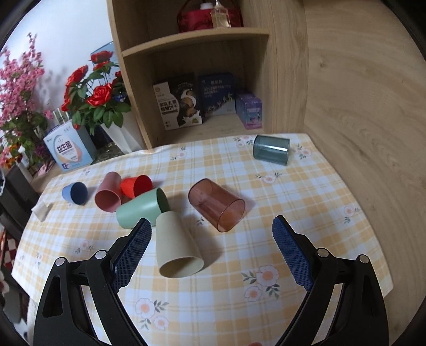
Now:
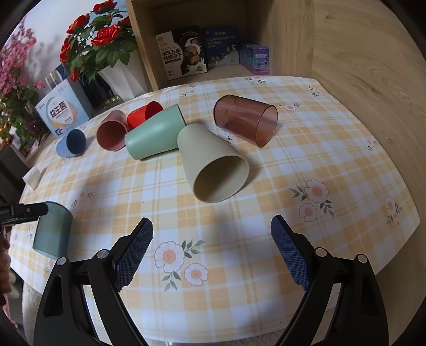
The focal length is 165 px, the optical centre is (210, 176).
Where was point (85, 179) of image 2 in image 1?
[87, 232]
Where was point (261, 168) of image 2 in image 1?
[221, 252]
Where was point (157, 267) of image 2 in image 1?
[136, 313]
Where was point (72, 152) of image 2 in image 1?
[75, 202]
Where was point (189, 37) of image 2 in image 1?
[184, 89]
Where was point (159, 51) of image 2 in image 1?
[156, 102]
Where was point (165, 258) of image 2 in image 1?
[142, 308]
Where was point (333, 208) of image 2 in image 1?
[279, 291]
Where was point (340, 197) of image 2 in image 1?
[290, 280]
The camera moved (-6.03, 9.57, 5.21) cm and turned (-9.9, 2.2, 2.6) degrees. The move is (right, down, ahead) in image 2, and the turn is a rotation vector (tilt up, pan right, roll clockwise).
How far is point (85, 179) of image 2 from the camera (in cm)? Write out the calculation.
Same point in image 1: (87, 232)
Lens distortion: too large to triangulate
Depth by eye ≈ 28.0 cm
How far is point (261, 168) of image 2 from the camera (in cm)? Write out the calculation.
Same point in image 1: (221, 252)
Lens distortion: too large to triangulate
Depth by eye ≈ 23.4 cm
